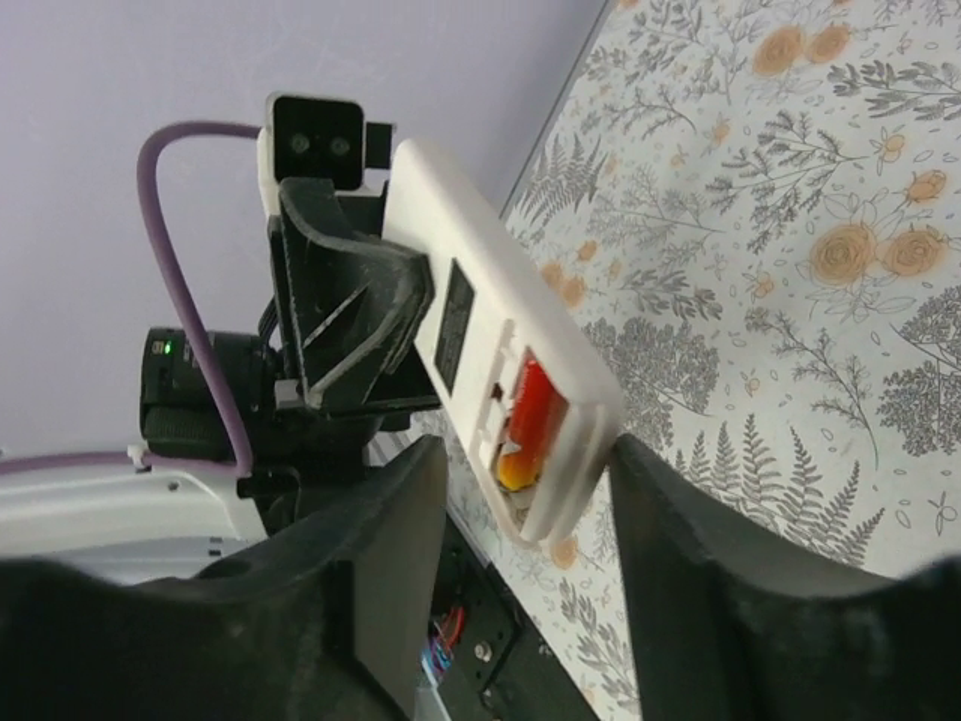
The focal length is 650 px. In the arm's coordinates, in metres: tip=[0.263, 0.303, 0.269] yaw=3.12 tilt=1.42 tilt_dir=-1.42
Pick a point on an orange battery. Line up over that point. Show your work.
Orange battery: at (539, 401)
Going straight down, the gripper lands at: (527, 448)
Offset right in the picture ≈ 0.010 m
Offset up in the picture ≈ 0.007 m
Picture right, in the arm's axes = (cos(yaw), sin(yaw)) = (cos(3.12), sin(3.12)) = (-1.000, 0.022)
Picture up, in the arm's axes = (-sin(yaw), cos(yaw)) = (-0.022, -1.000)
Move = offset right × picture right + offset up × picture up = 0.010 × (-1.000, 0.022) + 0.007 × (-0.022, -1.000) = (-0.010, -0.007) m
Goal = tip + move = (0.263, 0.303) + (-0.010, -0.007) = (0.253, 0.296) m
Length of the move = √((-0.010)² + (-0.007)²) = 0.012 m
Lined up to begin with (within 0.02 m)? 0.012 < 0.02, so yes
